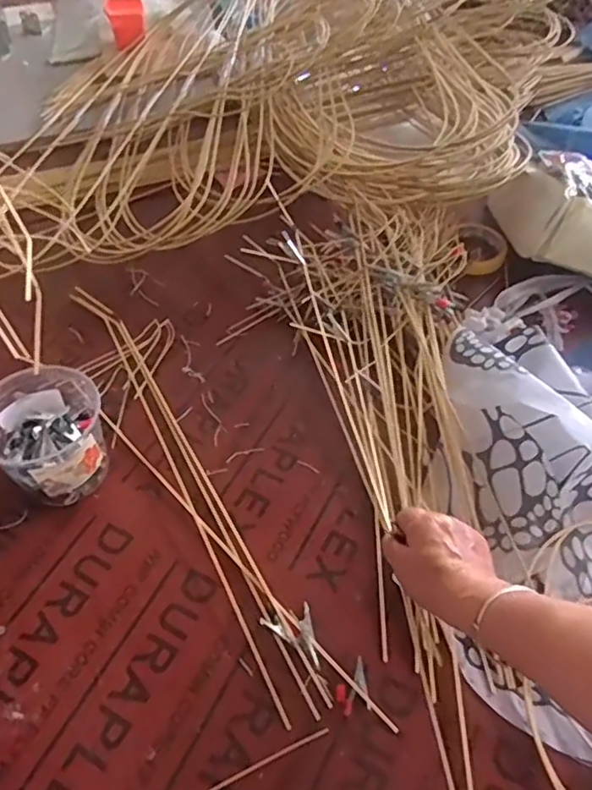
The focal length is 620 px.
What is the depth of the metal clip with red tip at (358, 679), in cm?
54.1
